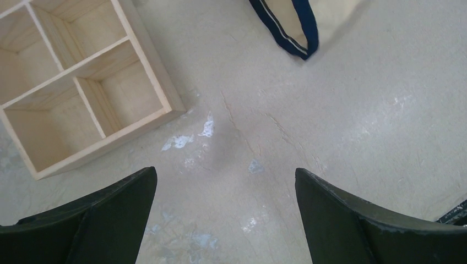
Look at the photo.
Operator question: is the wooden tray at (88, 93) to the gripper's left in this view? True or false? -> True.
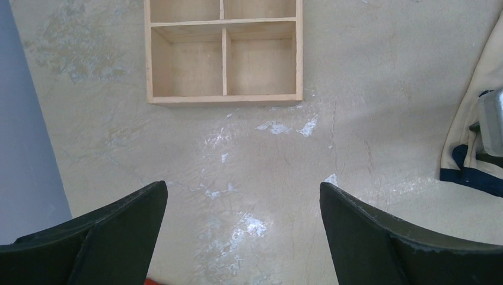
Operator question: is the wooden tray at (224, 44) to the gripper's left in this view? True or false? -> True.
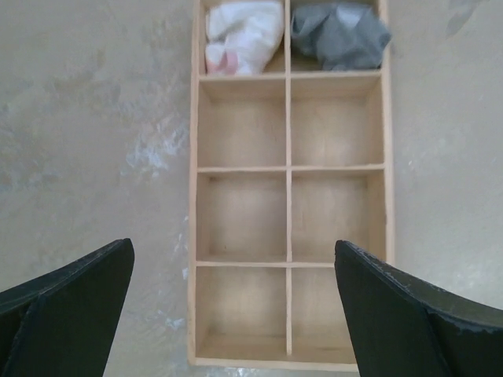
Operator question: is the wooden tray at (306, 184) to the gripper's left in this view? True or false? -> False.
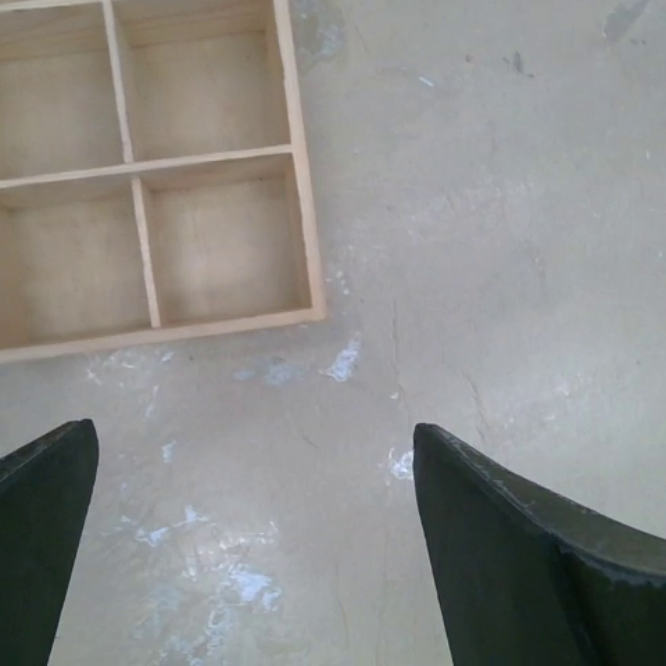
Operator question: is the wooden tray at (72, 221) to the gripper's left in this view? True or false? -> True.
